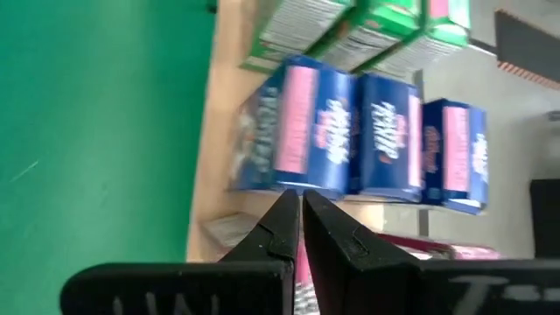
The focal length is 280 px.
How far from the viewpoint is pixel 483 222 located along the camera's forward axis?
1.769 m

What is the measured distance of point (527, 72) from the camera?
2.083m

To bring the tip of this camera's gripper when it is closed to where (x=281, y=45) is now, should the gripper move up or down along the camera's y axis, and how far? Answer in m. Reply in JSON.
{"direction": "up", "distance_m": 0.103}

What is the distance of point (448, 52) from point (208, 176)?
0.696 feet

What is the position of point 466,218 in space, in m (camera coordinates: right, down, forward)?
(1.144, 0.376, 1.721)

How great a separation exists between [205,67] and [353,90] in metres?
0.292

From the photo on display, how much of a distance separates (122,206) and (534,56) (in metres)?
2.897

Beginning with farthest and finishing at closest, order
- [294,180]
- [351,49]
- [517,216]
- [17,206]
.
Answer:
[517,216] > [17,206] > [351,49] > [294,180]

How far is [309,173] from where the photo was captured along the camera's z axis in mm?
141

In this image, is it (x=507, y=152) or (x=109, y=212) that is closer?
(x=109, y=212)

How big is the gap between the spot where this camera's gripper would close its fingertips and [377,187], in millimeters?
64

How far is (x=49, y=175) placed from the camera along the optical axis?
32.1cm

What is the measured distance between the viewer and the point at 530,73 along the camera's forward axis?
2100 mm

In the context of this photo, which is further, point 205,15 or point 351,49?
point 205,15

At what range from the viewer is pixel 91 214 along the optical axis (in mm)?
331

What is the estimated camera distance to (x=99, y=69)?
0.353 m

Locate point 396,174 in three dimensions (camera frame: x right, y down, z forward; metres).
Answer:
(0.066, 0.010, 0.160)

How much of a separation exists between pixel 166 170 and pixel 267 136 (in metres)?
0.253

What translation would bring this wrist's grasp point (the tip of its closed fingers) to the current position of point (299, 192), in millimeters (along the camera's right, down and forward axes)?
(0, -1, 31)

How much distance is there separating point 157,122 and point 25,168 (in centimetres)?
14.7

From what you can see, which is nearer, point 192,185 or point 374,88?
point 374,88

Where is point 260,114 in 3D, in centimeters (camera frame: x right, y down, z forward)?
(-1.2, -2.6, 17.8)

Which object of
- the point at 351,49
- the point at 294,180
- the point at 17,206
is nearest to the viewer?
the point at 294,180

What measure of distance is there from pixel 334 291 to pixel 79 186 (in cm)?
36.1

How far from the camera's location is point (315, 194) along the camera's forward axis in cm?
9.8

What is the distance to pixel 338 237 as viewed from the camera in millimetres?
68

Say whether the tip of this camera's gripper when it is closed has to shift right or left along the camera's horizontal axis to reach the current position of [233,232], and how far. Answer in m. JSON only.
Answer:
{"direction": "left", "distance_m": 0.043}
